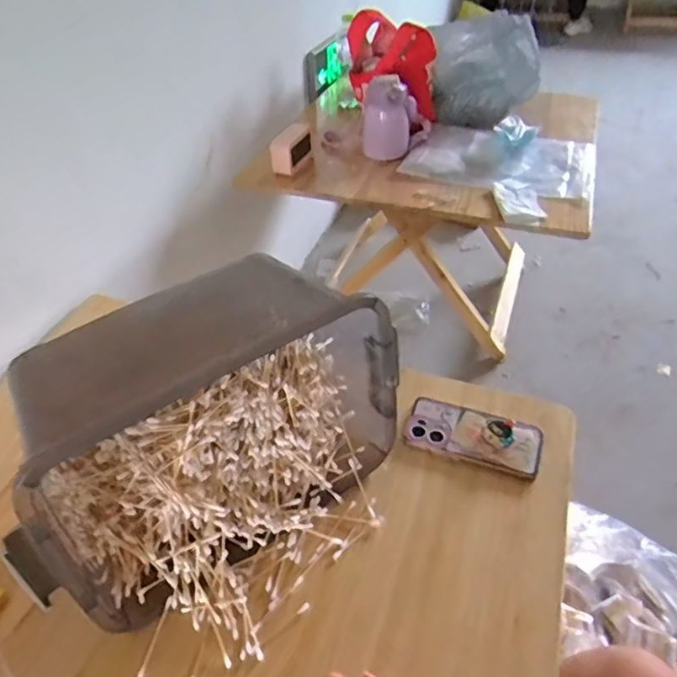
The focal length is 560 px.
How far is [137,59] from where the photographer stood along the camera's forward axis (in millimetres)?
1159

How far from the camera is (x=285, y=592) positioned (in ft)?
1.901

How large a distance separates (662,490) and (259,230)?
3.772 feet

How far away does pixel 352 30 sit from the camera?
1.436 meters

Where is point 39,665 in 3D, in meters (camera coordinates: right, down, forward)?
(-0.285, 0.311, 0.532)

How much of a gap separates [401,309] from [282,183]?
69.8 centimetres

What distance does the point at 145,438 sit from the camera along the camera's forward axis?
0.557 metres

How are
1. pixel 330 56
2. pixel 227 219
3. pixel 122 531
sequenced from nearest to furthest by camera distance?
1. pixel 122 531
2. pixel 227 219
3. pixel 330 56

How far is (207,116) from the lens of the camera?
1.283 meters

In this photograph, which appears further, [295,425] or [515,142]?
[515,142]

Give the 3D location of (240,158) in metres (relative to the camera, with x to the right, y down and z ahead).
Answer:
(-0.236, -0.431, 1.341)

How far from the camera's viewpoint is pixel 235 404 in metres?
0.600

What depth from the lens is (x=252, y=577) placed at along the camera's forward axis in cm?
59.2

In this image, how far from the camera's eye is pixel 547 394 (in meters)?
1.573

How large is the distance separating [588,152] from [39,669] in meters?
1.421

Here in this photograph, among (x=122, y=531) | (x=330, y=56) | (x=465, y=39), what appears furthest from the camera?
(x=330, y=56)

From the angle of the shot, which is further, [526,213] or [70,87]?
[526,213]

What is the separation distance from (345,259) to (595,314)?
84.9 centimetres

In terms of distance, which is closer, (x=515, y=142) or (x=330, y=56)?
(x=515, y=142)

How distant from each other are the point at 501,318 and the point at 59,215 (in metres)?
1.155

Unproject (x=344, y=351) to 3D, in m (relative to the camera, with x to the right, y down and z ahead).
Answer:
(0.007, 0.017, 0.692)

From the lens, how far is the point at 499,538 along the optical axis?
2.035 ft

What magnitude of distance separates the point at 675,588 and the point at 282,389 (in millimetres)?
886
